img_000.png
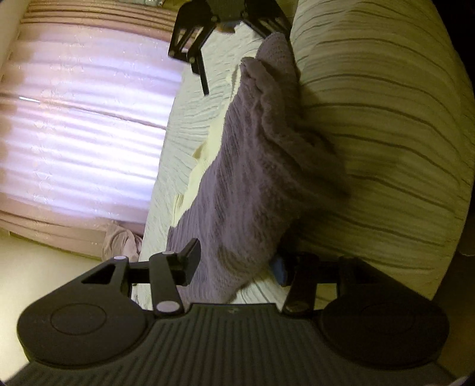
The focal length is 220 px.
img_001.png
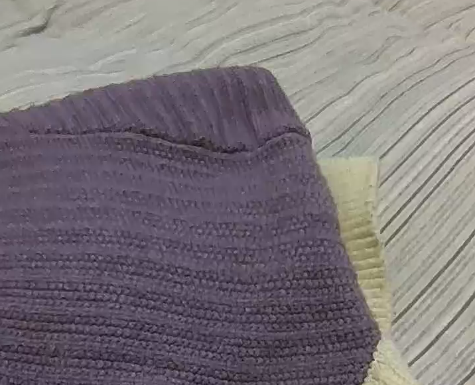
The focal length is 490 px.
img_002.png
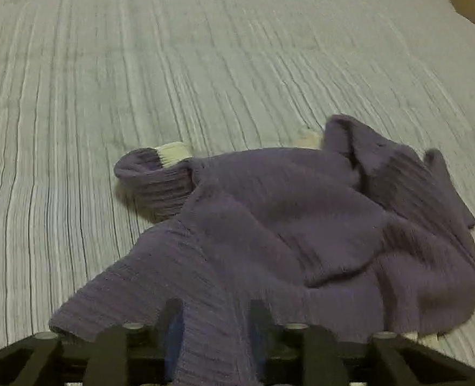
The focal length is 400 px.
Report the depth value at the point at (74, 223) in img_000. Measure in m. Roughly 1.58 m.
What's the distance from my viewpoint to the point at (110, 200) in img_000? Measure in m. 1.69 m, roughly.
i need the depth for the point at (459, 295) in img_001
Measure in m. Close to 0.17 m.
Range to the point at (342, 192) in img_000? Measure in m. The camera is 0.11 m from the point at (342, 192) in img_000.
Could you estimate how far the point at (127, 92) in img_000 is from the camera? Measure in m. Around 1.46 m.
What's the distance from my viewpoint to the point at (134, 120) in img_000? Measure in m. Estimated at 1.57 m.
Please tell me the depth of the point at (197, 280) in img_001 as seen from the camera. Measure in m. 0.15 m or so.
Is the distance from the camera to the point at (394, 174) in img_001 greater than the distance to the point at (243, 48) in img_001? No
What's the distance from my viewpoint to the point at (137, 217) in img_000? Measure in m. About 1.80 m.
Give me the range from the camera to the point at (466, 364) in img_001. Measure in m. Around 0.15 m.
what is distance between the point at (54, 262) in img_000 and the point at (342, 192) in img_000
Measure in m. It's about 2.25 m.
